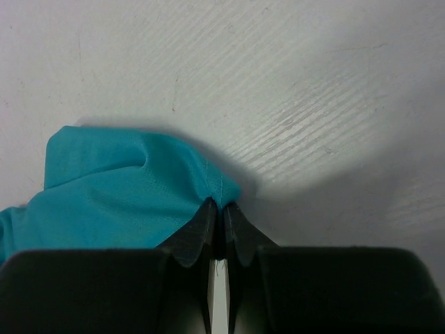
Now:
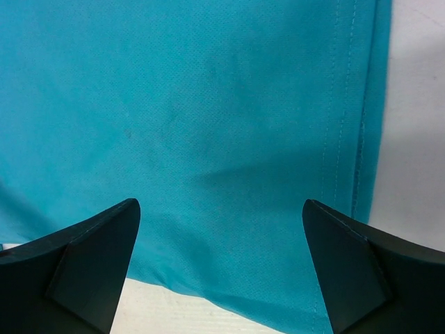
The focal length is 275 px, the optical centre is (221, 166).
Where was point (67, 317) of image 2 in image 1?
on the gripper
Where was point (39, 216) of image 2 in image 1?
hidden
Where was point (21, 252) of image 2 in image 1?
on the gripper
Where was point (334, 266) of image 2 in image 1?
on the gripper
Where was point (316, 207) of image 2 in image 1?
on the gripper
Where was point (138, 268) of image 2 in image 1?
out of view
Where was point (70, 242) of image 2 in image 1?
on the gripper
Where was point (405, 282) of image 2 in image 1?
on the gripper
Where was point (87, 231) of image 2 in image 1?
on the gripper
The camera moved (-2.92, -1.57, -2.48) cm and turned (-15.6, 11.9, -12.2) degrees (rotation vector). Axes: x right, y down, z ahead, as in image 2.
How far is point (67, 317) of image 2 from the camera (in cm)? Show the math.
Match in image 1: it moves with the camera, so can't triangulate
Estimated depth ~ 8.2 cm
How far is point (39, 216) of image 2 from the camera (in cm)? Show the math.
Match in image 1: hidden, so can't triangulate
Estimated depth ~ 25.6 cm
